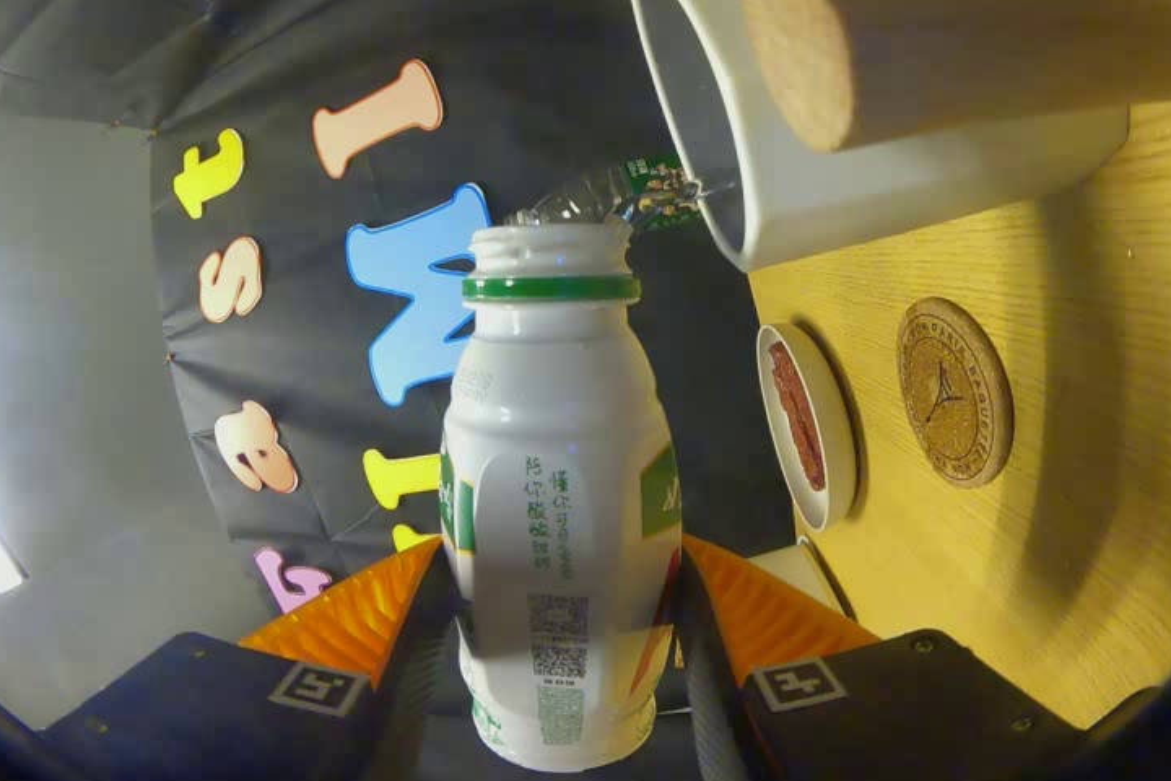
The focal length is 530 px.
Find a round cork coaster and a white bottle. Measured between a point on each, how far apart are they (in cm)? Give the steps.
Round cork coaster: pixel (953, 391), depth ≈ 18.3 cm
White bottle: pixel (558, 490), depth ≈ 9.5 cm
Gap in the image plane ≈ 16.5 cm
Depth gap = 18.3 - 9.5 = 8.8 cm
Total distance = sqrt(gap in the image plane^2 + depth gap^2) = sqrt(16.5^2 + 8.8^2) = 18.7 cm
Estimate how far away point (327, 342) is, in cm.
87.6
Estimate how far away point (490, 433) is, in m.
0.097
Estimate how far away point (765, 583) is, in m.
0.101
